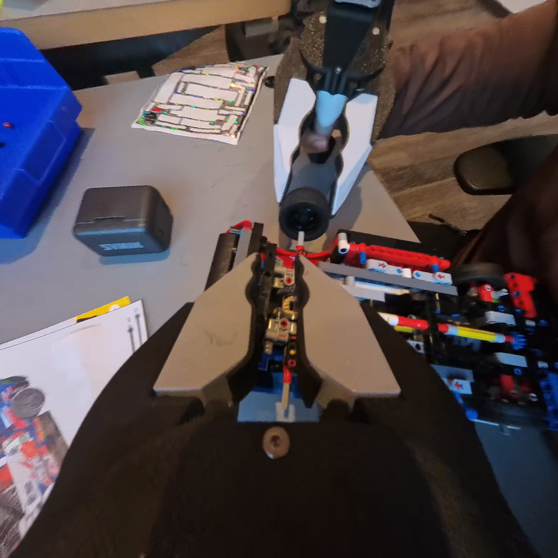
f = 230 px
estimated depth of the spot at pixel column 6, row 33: 25 centimetres
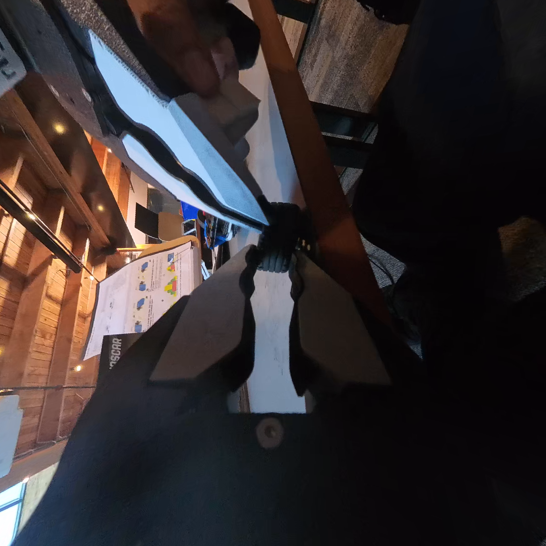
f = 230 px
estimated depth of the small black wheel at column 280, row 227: 13 centimetres
